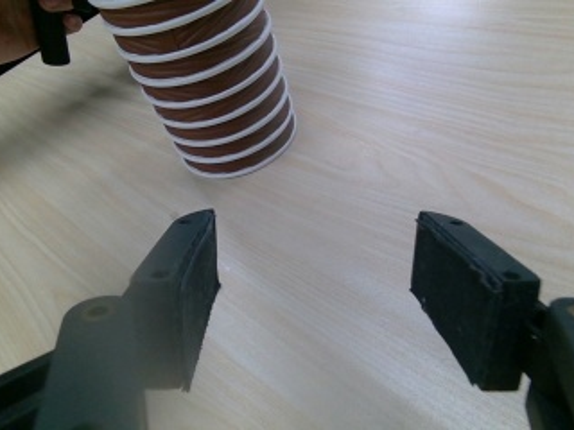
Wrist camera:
Which is the closer of the two, the spot at pixel [241, 412] or the spot at pixel [235, 264]?
Options: the spot at pixel [241, 412] | the spot at pixel [235, 264]
Answer: the spot at pixel [241, 412]
20in — is the spot at pixel [379, 239] closer than that to the camera?
Options: Yes | No
Answer: Yes
What distance separates the spot at pixel [243, 51] from the camera?
Options: 15.7in | 8.1in | 4.2in | 2.1in
Answer: 8.1in
Estimate the camera's range to the spot at pixel [76, 70].
Options: 16.8in | 8.4in | 33.5in | 4.2in
Answer: 16.8in
What's the depth of the spot at pixel [506, 326] in this frame?
Options: 1.9in | 1.3in | 4.4in | 2.9in
Answer: 2.9in
Distance, the spot at pixel [76, 70] to the spot at pixel [381, 215]?
Options: 15.4in | 27.3in
Answer: 15.4in
Along the viewing direction, how far away is the spot at pixel [381, 215]?
Options: 4.1in | 2.0in | 8.3in
Answer: 8.3in
need distance the spot at pixel [379, 239] to the spot at pixel [243, 51]
Options: 4.8in | 7.2in
Answer: 4.8in
